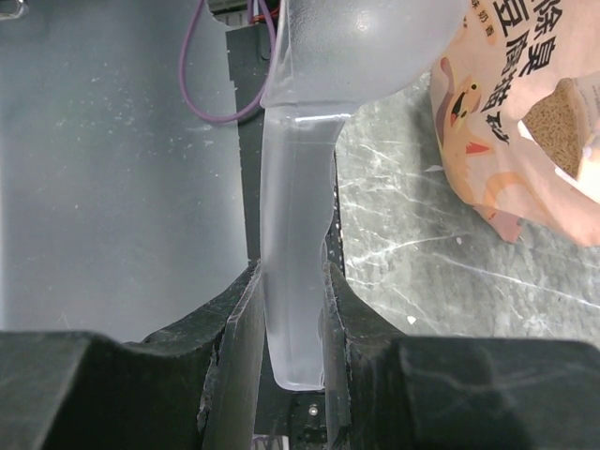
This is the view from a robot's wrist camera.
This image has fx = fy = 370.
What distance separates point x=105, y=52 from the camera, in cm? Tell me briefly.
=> Estimated at 49.9 centimeters.
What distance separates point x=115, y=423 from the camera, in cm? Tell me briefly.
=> Estimated at 3.9 centimeters.
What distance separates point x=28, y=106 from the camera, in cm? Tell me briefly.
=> Estimated at 51.7 centimeters.
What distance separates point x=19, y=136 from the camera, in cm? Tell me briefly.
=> Estimated at 51.8 centimeters.
